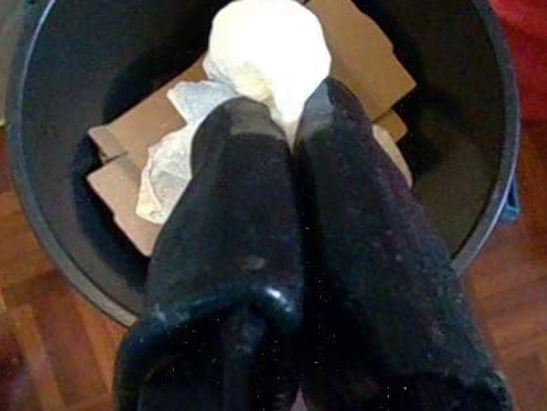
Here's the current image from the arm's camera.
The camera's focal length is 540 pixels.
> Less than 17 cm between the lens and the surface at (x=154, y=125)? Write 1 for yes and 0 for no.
0
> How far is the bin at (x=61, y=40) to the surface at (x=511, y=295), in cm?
52.4
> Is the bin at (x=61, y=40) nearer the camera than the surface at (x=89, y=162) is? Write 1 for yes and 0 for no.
1
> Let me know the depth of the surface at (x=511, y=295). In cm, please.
60.1
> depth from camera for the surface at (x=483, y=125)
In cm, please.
33.3
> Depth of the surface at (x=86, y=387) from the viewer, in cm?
58.3
